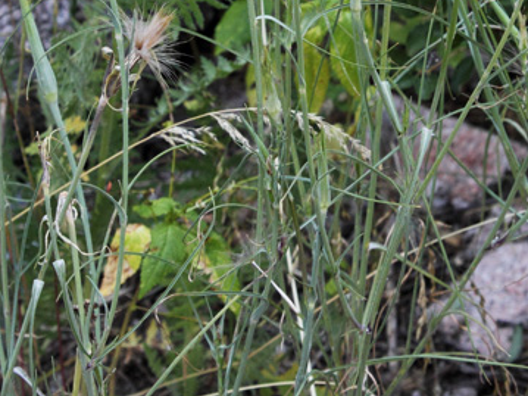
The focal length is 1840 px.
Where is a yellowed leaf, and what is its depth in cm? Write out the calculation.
Position in the image: (130, 256)
Edge pixels: (102, 295), (144, 224)
Size in pixels = √((144 - 102)² + (295 - 224)²) = 82 px
Real size ≈ 5.0 cm
Distance from the camera = focal length × real size / size in pixels = 1840 × 5.0 / 82 = 112.2 cm
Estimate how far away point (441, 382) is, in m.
1.252
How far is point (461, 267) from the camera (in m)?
1.309
